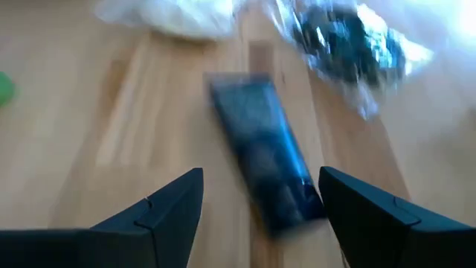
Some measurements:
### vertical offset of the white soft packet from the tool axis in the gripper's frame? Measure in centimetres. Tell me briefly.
Target offset 7.6 cm up.

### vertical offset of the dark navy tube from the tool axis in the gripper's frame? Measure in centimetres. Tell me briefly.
Target offset 0.5 cm up.

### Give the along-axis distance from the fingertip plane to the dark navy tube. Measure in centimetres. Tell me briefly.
That'd be 1.3 cm.

